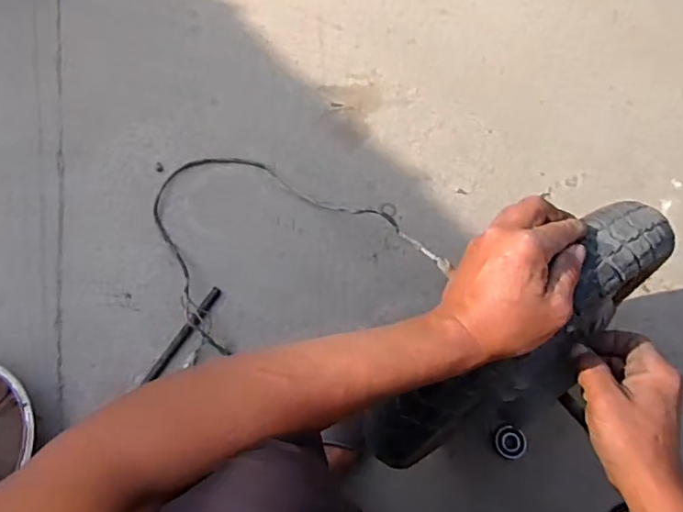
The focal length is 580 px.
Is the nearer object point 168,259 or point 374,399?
point 374,399

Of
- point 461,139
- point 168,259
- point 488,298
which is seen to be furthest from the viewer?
point 461,139

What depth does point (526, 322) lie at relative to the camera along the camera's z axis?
0.393m

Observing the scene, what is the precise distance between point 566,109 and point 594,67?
87mm

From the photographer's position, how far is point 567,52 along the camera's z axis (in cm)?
91.4

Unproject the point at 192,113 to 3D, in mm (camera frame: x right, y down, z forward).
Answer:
(-229, -219, 885)

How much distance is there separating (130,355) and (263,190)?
0.289 metres

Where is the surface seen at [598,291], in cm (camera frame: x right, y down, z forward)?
(19.5, 2.7, 44.3)

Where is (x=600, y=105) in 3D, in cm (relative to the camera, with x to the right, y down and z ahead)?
(39.2, -22.8, 88.2)

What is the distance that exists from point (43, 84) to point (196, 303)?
44.2 centimetres

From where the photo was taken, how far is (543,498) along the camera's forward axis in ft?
2.299

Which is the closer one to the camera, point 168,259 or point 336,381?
point 336,381

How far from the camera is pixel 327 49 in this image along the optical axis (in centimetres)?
92.4

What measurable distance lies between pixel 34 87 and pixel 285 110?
0.392 metres

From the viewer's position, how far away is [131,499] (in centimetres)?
28.5

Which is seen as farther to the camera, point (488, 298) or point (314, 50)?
point (314, 50)

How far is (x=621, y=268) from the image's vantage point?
448mm

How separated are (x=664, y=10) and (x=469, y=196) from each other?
18.23 inches

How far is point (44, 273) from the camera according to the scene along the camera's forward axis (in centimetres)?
78.7

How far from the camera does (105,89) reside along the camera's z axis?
894mm

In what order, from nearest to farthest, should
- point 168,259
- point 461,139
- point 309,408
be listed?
point 309,408, point 168,259, point 461,139

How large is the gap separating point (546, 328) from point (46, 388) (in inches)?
24.73

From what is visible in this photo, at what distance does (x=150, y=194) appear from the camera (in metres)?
0.833
